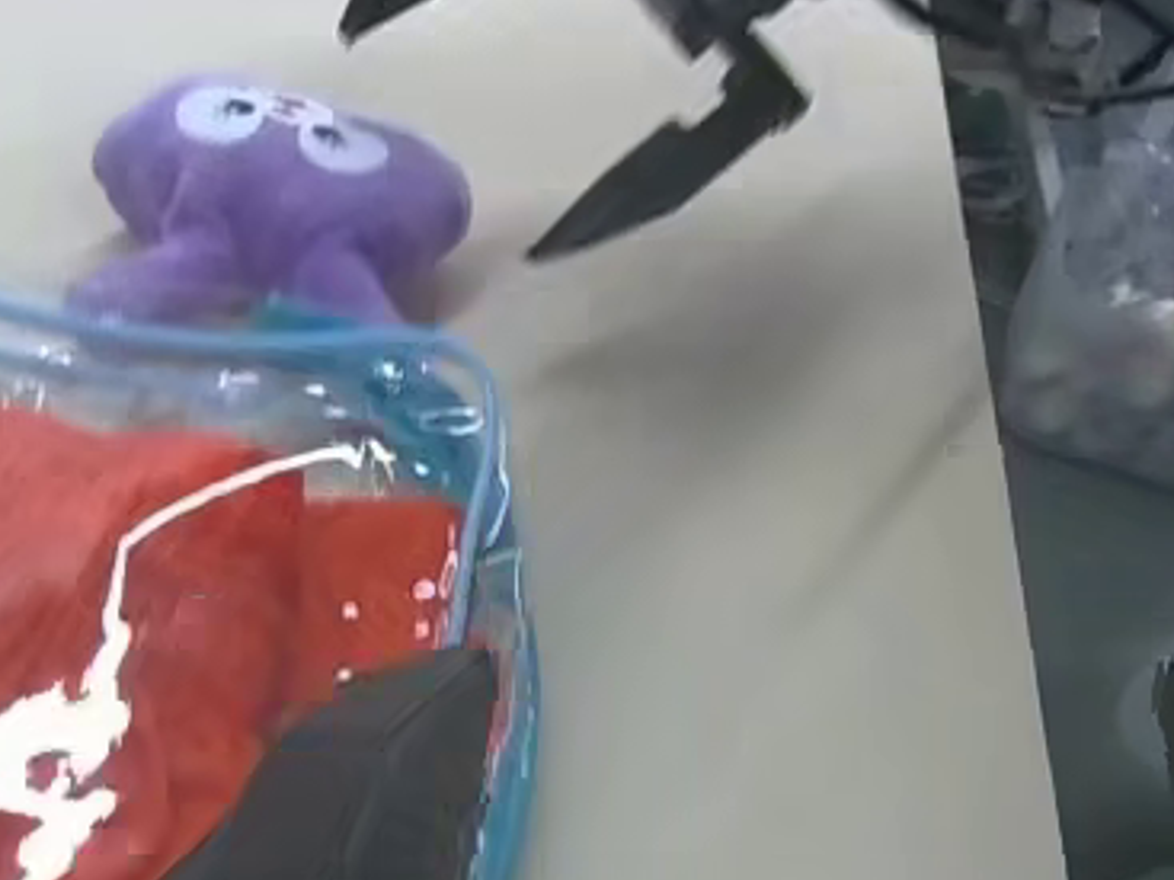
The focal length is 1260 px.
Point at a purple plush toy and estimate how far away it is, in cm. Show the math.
Pixel: (263, 196)
Opposite edges: (105, 186), (455, 243)
Apparent size = √((455 − 105)² + (243 − 186)²) = 355 px
Actual size ≈ 9.6 cm
Depth = focal length × actual size / apparent size = 1260 × 9.6 / 355 = 34.1 cm
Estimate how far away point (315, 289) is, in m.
0.324
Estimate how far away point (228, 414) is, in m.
0.296
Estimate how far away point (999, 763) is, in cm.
29.3
